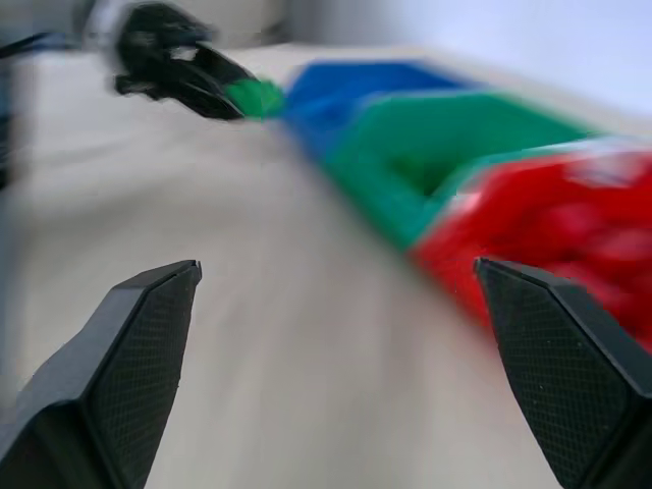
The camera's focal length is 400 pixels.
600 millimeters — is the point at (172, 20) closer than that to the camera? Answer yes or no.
yes
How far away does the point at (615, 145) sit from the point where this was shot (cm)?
27.2 centimeters
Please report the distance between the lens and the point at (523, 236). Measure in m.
0.246 meters
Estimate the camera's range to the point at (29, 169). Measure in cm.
36.3 centimeters
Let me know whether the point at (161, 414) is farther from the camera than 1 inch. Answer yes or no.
yes
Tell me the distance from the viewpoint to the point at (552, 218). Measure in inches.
9.4 inches
